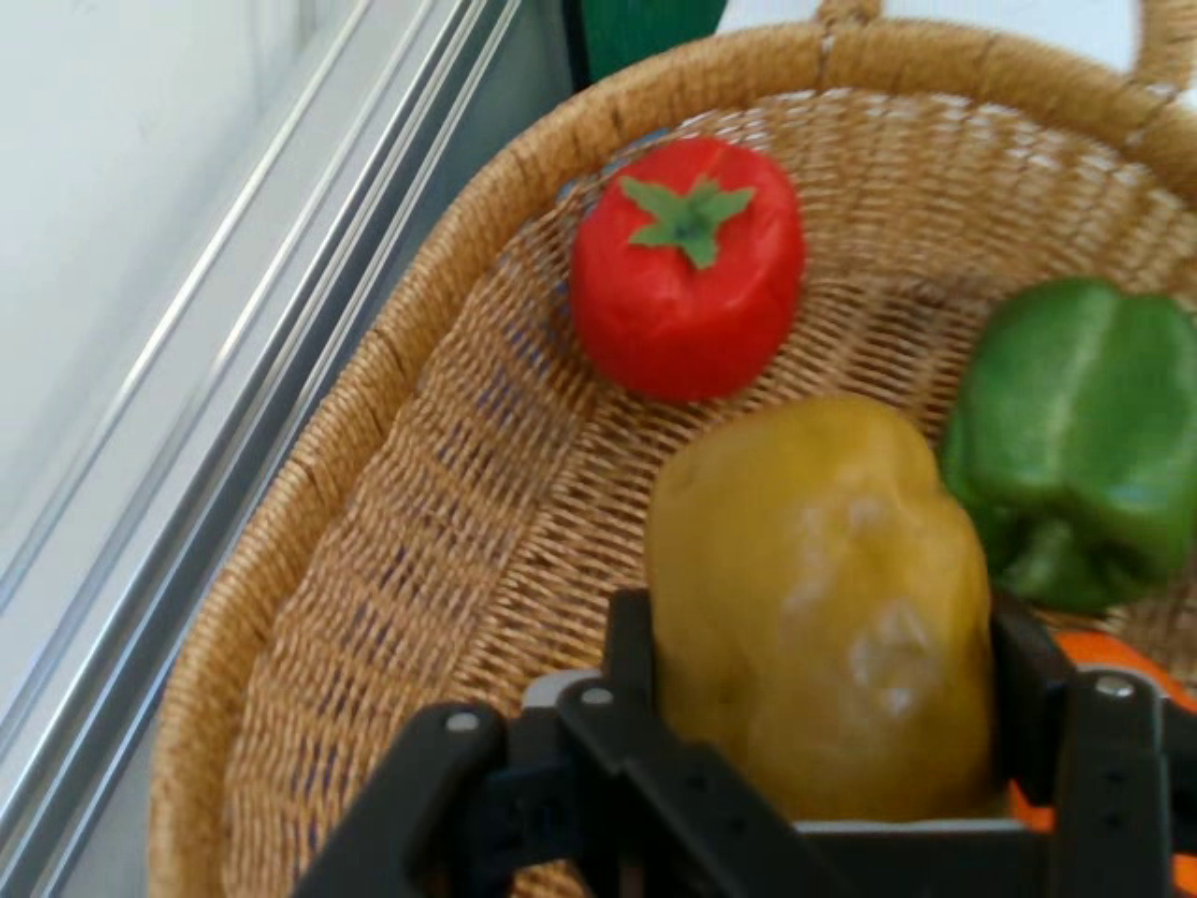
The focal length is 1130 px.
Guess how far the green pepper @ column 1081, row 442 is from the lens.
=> 11.0 in
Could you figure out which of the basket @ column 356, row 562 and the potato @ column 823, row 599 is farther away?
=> The basket
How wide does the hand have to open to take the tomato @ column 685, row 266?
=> 2.6 in
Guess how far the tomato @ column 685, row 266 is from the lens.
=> 12.4 in
